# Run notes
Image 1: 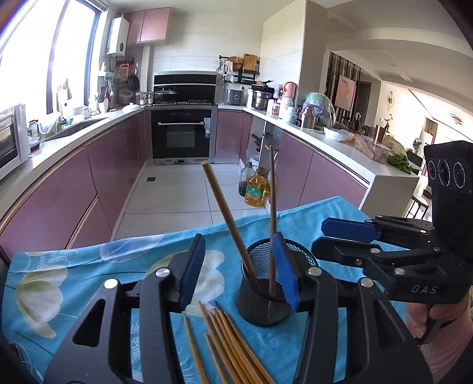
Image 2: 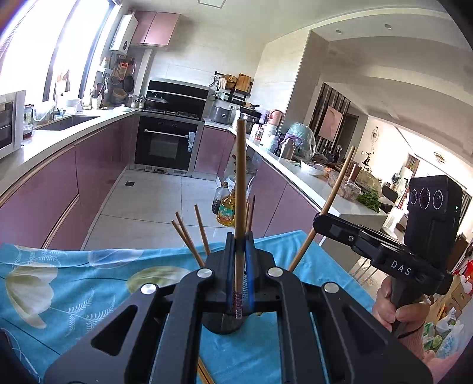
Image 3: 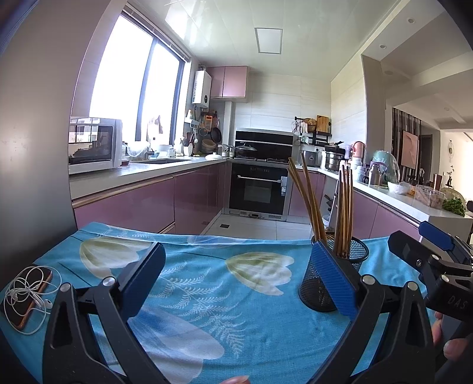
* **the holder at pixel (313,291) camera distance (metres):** 0.2
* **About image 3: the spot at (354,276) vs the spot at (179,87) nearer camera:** spot at (354,276)
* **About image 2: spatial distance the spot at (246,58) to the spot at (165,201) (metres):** 2.4
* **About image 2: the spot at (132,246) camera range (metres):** 1.1
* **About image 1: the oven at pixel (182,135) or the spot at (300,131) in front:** spot at (300,131)
